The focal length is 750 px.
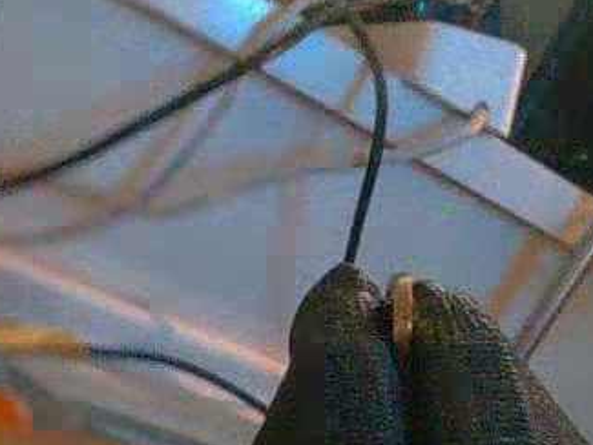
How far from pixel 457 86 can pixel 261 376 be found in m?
0.221

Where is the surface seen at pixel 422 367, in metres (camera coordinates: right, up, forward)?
(0.013, -0.015, 0.075)

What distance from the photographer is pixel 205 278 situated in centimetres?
45.4

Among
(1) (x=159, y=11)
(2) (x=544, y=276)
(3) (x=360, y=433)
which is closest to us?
(3) (x=360, y=433)

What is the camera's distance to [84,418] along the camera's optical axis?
0.392m

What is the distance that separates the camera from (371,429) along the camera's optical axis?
64 millimetres

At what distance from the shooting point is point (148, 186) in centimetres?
42.4

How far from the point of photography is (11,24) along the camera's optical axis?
0.376 m

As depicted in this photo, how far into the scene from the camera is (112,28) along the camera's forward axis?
0.388 m

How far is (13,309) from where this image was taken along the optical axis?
0.431 m

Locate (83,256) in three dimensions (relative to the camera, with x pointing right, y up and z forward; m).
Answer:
(-0.124, -0.021, 0.436)

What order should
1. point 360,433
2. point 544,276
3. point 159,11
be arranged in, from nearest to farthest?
point 360,433
point 159,11
point 544,276

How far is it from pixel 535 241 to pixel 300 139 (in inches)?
7.02

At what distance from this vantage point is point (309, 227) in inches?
17.73

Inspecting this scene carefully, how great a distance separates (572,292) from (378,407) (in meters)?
0.439

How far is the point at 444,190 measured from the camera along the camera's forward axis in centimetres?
46.0

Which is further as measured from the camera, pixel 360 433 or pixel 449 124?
pixel 449 124

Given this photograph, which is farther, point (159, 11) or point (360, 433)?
point (159, 11)

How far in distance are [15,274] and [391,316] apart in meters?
0.382

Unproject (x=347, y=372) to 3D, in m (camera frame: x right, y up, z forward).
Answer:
(0.005, -0.015, 0.070)

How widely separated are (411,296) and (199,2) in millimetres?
341

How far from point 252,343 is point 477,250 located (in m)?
0.158
